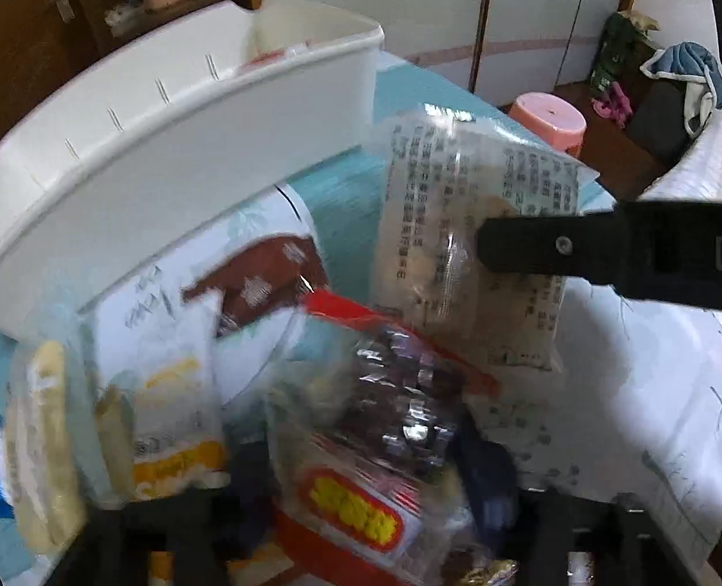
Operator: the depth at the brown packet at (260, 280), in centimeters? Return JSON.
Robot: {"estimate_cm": 16.5}
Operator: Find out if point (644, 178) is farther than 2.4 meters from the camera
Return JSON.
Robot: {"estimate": false}
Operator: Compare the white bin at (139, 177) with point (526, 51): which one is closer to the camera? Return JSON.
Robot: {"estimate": "white bin at (139, 177)"}
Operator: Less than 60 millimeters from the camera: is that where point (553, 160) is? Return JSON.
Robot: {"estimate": false}
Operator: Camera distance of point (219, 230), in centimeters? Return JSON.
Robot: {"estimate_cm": 20.5}
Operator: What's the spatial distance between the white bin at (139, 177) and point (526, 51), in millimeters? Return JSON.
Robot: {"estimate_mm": 1666}
